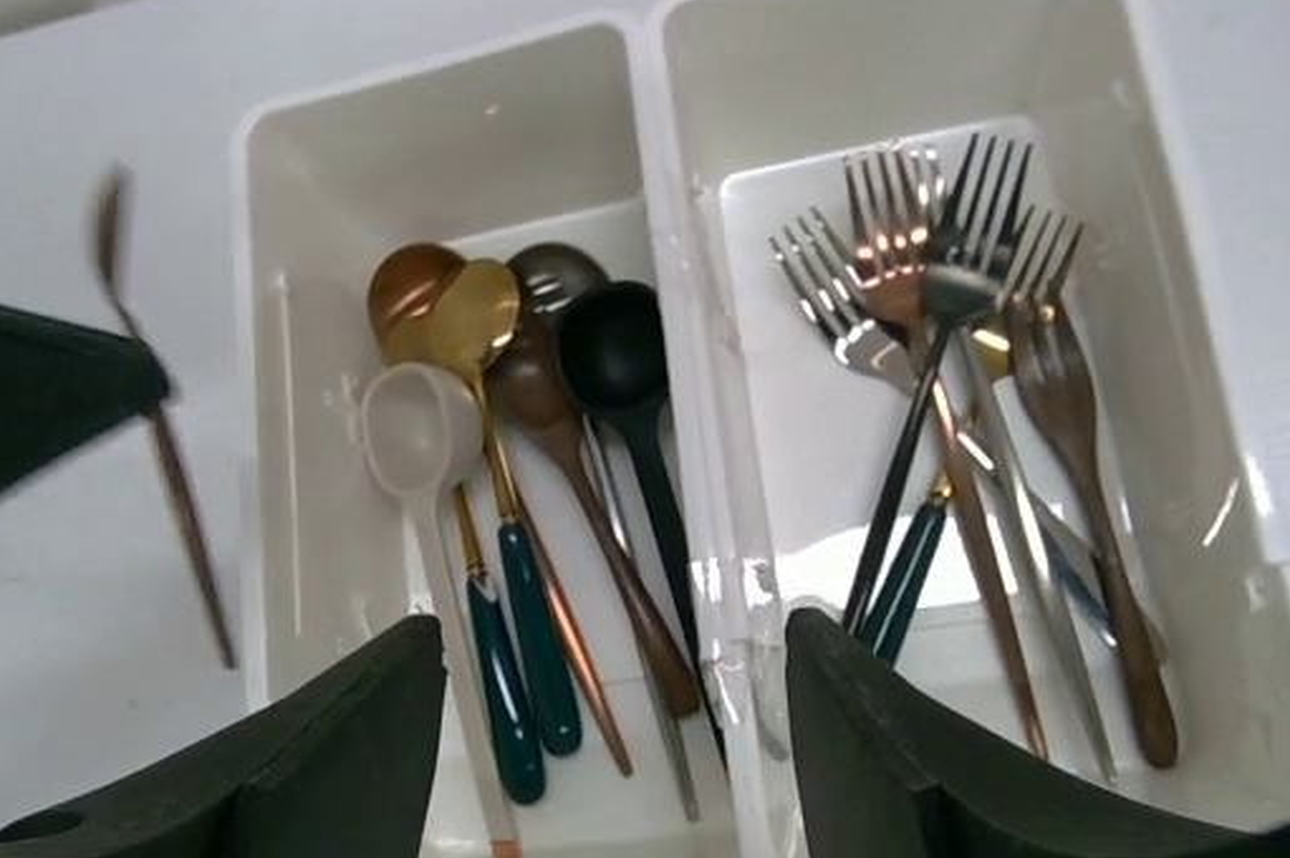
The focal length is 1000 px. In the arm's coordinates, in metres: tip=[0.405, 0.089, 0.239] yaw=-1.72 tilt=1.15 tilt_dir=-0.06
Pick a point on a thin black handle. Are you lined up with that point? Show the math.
Thin black handle: pixel (882, 523)
Spot straight below the gripper: (719, 694)
Error right in the image ≈ 0.046 m
Error up in the image ≈ 0.063 m
Image right, in the arm's axes = (cos(yaw), sin(yaw)) = (cos(-1.72), sin(-1.72)) = (-0.149, -0.989)
Image up, in the arm's axes = (-sin(yaw), cos(yaw)) = (0.989, -0.149)
Move = error right × image right + error up × image up = 0.046 × (-0.149, -0.989) + 0.063 × (0.989, -0.149) = (0.055, -0.055) m
Target = tip + move = (0.405, 0.089) + (0.055, -0.055) = (0.460, 0.034) m
Length of the move = √(0.055² + (-0.055)²) = 0.078 m
Lined up (within 0.02 m)? 0.078 ≥ 0.02, so no
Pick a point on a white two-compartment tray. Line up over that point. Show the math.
White two-compartment tray: pixel (657, 137)
Spot straight below the gripper: (719, 694)
Error right in the image ≈ -0.012 m
Error up in the image ≈ 0.160 m
Image right, in the arm's axes = (cos(yaw), sin(yaw)) = (cos(-1.72), sin(-1.72)) = (-0.149, -0.989)
Image up, in the arm's axes = (-sin(yaw), cos(yaw)) = (0.989, -0.149)
Move = error right × image right + error up × image up = -0.012 × (-0.149, -0.989) + 0.160 × (0.989, -0.149) = (0.160, -0.012) m
Target = tip + move = (0.405, 0.089) + (0.160, -0.012) = (0.565, 0.077) m
Length of the move = √(0.160² + (-0.012)²) = 0.160 m
Lined up already (within 0.02 m)? 0.160 ≥ 0.02, so no
